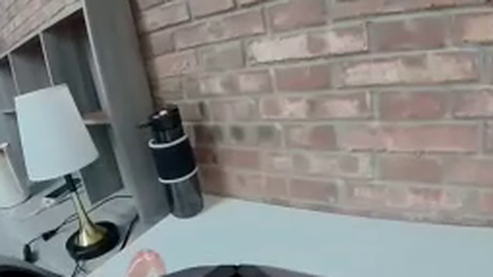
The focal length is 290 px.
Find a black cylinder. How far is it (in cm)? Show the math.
Position in the image: (171, 144)
Opposite edges: (159, 111), (191, 215)
Size in the image = √((191 − 159)² + (215 − 111)²) = 109 px
True size ≈ 24.9 cm
Depth = focal length × true size ÷ size in the image = 290 × 24.9 ÷ 109 = 66.2 cm
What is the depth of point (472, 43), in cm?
36.1
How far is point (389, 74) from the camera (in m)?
0.44
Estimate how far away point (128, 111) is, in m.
0.68
